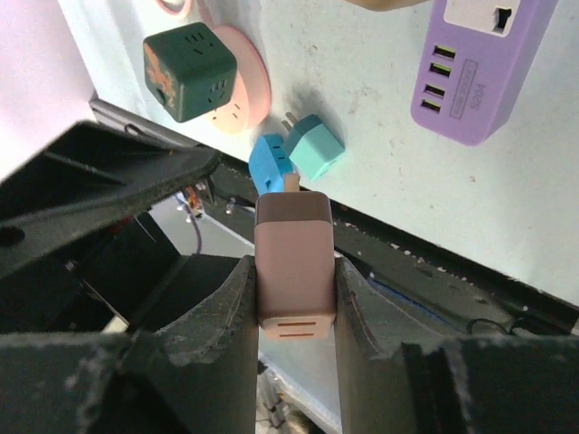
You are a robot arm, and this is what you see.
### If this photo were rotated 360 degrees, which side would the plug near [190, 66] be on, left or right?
left

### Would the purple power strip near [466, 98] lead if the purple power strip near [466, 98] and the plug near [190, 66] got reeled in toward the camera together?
yes

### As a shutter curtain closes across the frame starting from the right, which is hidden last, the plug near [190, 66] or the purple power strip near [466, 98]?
the plug

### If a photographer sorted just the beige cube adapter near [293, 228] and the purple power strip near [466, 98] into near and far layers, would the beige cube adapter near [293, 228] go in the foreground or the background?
the foreground

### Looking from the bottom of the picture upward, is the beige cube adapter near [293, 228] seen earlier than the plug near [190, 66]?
yes

